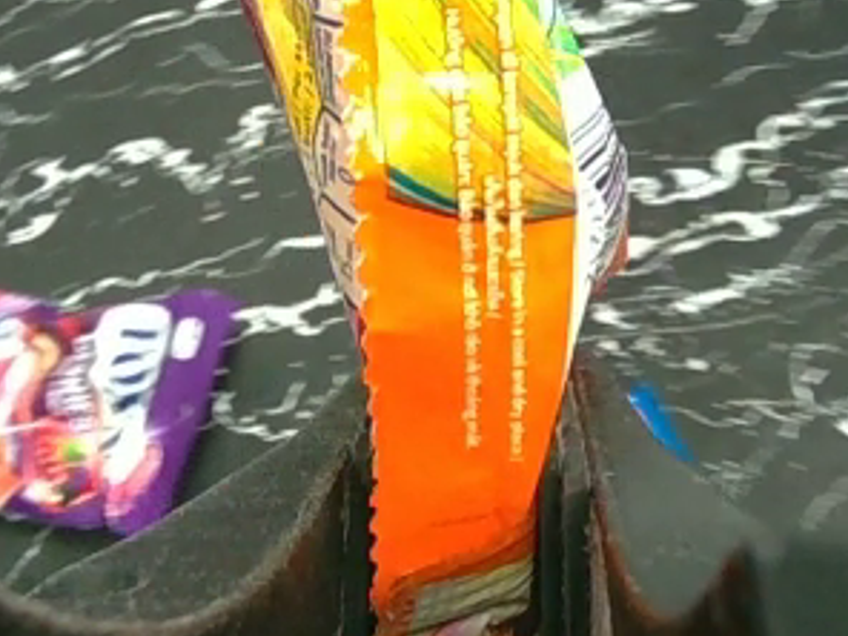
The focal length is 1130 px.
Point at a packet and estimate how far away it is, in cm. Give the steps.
Pixel: (53, 416)
Endpoints: (55, 525), (75, 314)
Size in the image = sqrt((75 - 55)^2 + (525 - 314)^2) = 212 px
Physical size ≈ 10.2 cm
Depth = focal length * physical size / size in the image = 1130 * 10.2 / 212 = 54.4 cm
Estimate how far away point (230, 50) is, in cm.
71.2
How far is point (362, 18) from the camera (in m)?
0.084
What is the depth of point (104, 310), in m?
0.561
